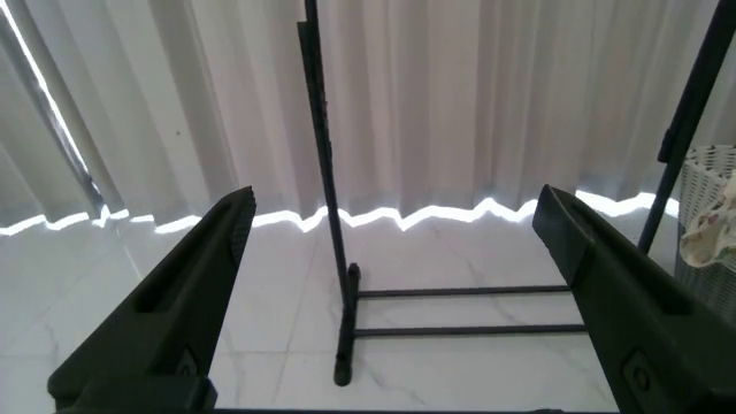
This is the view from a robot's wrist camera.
Operator: Give me the depth of pixel (x=476, y=201). [feet]
Robot: 4.7
Operator: Give me the depth of pixel (x=254, y=136). [feet]
Robot: 4.5
Operator: Give me the depth of pixel (x=362, y=220). [feet]
Robot: 4.6
Operator: Give me the depth of pixel (x=516, y=75). [feet]
Robot: 4.0
Operator: Give me the depth of pixel (x=434, y=183). [feet]
Robot: 4.7
Operator: Give me the depth of pixel (x=125, y=231). [feet]
Robot: 4.7
